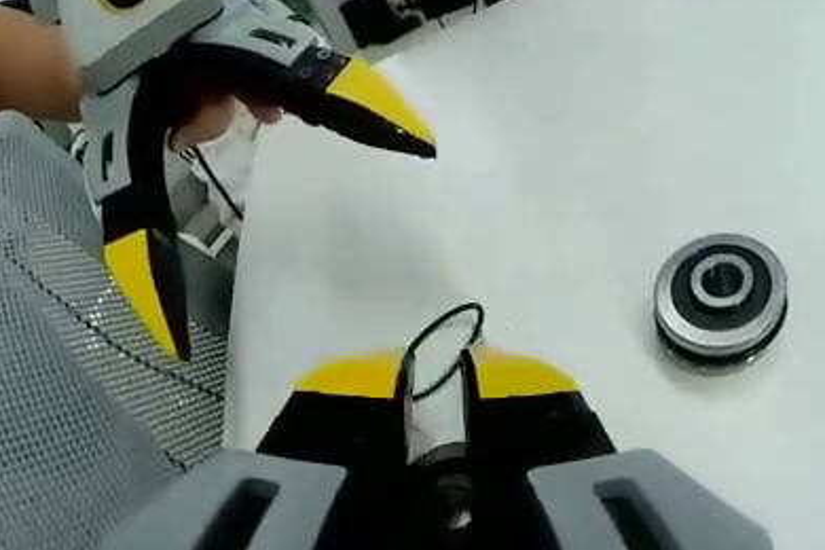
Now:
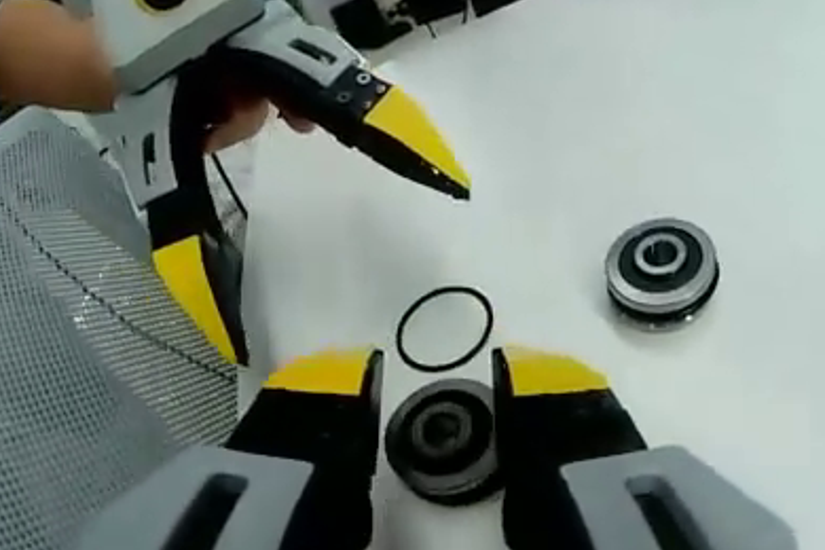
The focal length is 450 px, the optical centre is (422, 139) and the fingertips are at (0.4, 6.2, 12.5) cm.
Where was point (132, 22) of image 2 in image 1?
[95, 22]
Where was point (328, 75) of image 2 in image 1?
[289, 56]
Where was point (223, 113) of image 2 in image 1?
[190, 110]
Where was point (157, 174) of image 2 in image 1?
[113, 172]
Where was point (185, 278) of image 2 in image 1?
[133, 274]
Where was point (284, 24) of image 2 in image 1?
[246, 16]
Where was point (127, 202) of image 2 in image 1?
[89, 203]
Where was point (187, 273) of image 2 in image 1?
[134, 269]
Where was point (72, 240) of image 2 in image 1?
[43, 253]
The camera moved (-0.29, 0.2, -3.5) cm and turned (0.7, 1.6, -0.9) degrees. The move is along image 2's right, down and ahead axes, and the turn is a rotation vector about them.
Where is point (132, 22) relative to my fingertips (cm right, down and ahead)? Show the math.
In image 1: (95, 22)
Lens distortion: too large to triangulate
Depth by eye ≈ 14.9 cm
Right of the camera ≈ -11.7 cm
Down from the camera ≈ -4.7 cm
Offset = (right, down, depth) - fingertips = (-11.7, -4.7, 14.9) - (0.4, 6.2, 12.5) = (-12.1, -10.9, 2.4) cm
Between the fingers? no
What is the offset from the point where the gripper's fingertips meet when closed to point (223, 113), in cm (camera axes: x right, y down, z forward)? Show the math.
In image 1: (190, 110)
Lens distortion: too large to triangulate
Depth by eye ≈ 21.0 cm
Right of the camera ≈ -10.0 cm
Down from the camera ≈ -1.3 cm
Offset = (right, down, depth) - fingertips = (-10.0, -1.3, 21.0) - (0.4, 6.2, 12.5) = (-10.4, -7.5, 8.5) cm
Between the fingers? no
